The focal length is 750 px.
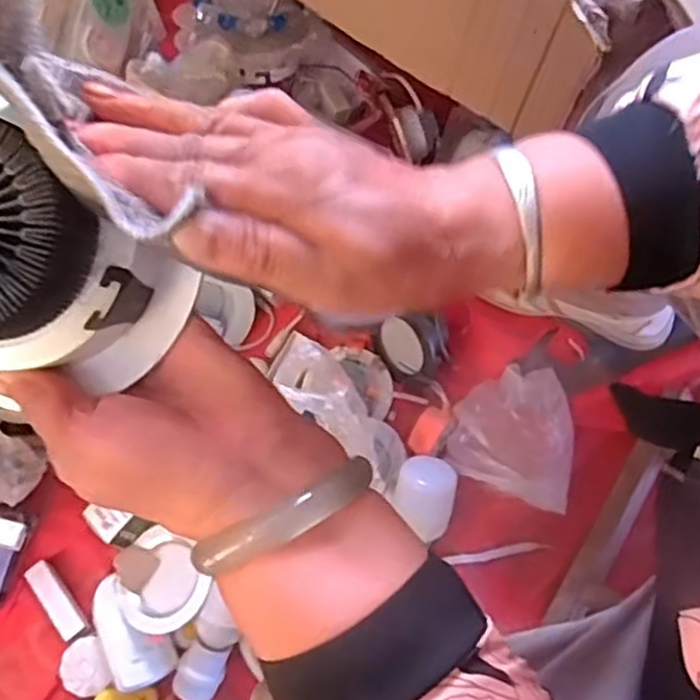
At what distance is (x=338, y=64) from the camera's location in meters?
0.847

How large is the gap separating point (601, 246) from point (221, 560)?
18.6 centimetres

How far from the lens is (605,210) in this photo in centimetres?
28.2

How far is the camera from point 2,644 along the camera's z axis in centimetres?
79.6

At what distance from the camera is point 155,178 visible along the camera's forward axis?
25.9cm

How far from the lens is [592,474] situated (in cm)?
78.6

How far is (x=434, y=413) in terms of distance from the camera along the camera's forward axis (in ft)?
2.524

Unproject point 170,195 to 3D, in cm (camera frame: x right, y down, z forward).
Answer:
(-5.9, -5.3, 25.7)

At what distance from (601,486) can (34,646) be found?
603 millimetres

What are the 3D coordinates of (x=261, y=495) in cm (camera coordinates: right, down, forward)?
(-3.0, 5.2, 27.9)

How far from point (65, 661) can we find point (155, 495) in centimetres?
58.5

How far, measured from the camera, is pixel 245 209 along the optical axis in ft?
0.834

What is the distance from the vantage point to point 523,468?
71.8cm

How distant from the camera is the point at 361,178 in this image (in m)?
0.260

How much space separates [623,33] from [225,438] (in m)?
0.465

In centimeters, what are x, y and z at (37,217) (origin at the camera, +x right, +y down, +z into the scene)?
(-10.2, -4.5, 25.8)

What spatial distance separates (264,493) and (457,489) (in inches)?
20.15
